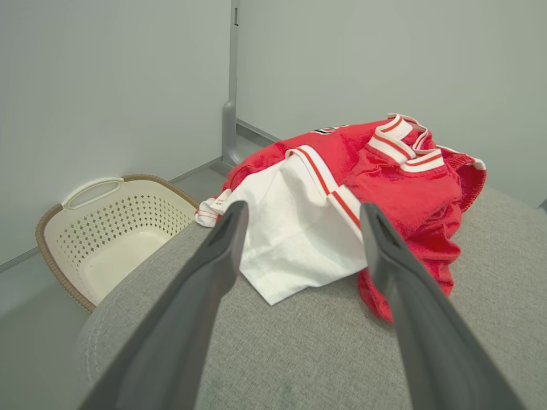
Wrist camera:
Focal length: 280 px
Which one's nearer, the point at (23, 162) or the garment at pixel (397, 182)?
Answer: garment at pixel (397, 182)
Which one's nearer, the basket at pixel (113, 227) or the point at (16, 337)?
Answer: point at (16, 337)
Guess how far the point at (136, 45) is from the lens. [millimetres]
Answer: 481
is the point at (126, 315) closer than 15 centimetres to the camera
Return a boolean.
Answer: false
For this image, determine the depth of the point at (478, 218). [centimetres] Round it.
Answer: 32
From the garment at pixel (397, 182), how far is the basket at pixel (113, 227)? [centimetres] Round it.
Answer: 64
